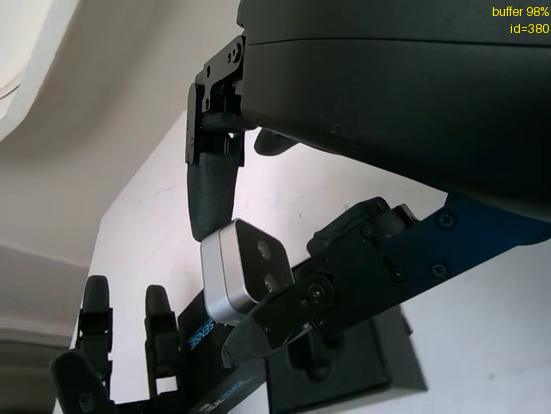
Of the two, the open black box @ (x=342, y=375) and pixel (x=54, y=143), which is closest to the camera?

open black box @ (x=342, y=375)

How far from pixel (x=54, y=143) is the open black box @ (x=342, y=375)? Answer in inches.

31.9

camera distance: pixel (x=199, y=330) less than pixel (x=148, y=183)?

Yes

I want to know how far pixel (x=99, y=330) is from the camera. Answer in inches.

10.1

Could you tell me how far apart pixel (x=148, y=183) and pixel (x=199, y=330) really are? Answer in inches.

19.2

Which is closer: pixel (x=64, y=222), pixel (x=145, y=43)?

pixel (x=145, y=43)

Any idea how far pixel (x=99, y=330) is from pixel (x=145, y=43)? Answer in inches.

22.9

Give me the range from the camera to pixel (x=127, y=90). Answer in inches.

27.8

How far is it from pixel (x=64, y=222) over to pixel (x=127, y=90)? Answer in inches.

16.9

